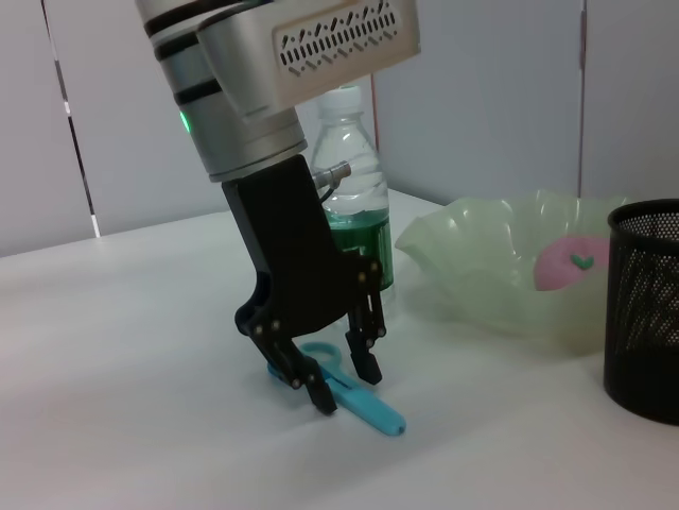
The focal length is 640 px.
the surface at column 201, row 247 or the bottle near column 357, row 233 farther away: surface at column 201, row 247
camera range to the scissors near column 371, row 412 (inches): 15
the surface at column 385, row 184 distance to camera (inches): 19
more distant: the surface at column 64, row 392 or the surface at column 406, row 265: surface at column 406, row 265
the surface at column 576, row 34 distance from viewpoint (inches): 22
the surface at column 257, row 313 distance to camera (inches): 13
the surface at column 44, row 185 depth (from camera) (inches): 30
